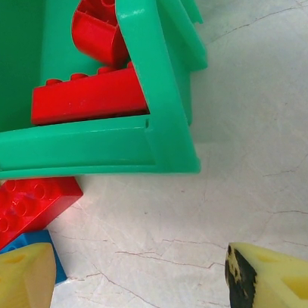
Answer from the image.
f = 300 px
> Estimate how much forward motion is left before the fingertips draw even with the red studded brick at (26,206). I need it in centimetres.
6.2 centimetres
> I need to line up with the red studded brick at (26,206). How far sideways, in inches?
left 2.4 inches
